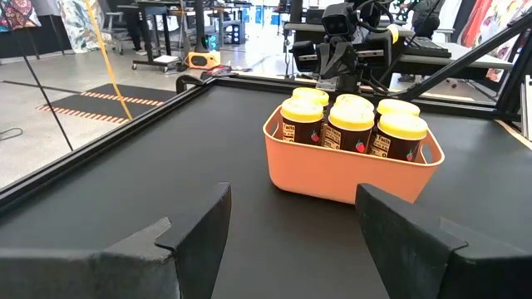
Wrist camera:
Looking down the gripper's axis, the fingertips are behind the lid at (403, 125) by 17.5 cm.
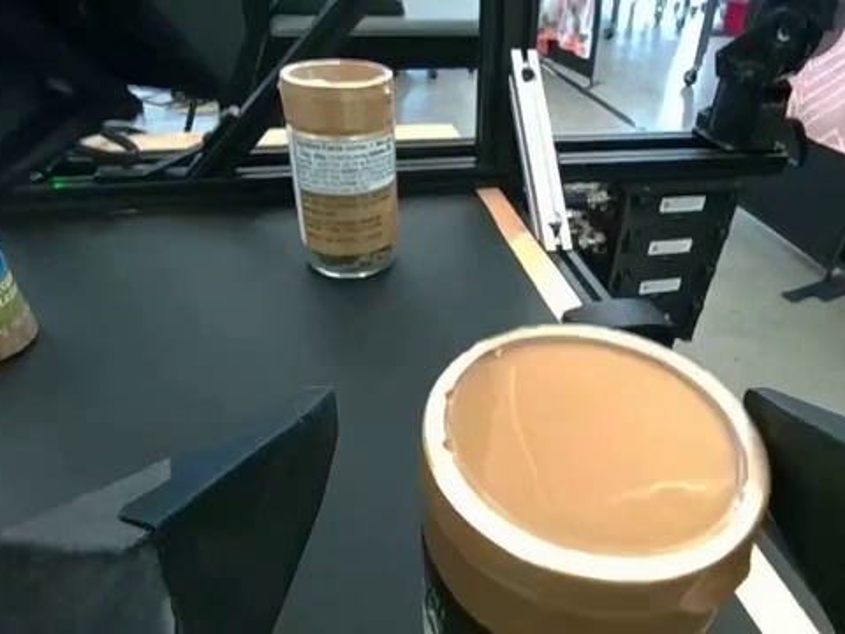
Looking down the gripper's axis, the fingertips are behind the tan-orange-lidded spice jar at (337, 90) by 20.7 cm.
